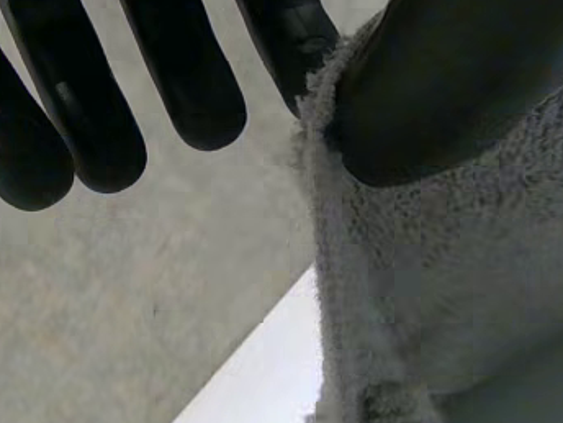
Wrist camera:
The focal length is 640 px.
Can you tell how far the spot at pixel column 195, row 269 is from the camera?
a: 721 millimeters
b: 370 millimeters
a
So how far is the spot at pixel column 221, row 187 from the spot at pixel column 269, row 251?
a: 54 millimeters
b: 93 millimeters
c: 162 millimeters
b
What depth does the camera see the spot at pixel column 221, row 187 at?
a: 382 millimeters
b: 734 millimeters
b
Checking: how far is the spot at pixel column 270, row 292 from my camera right now?
a: 1436 millimeters
b: 753 millimeters
b
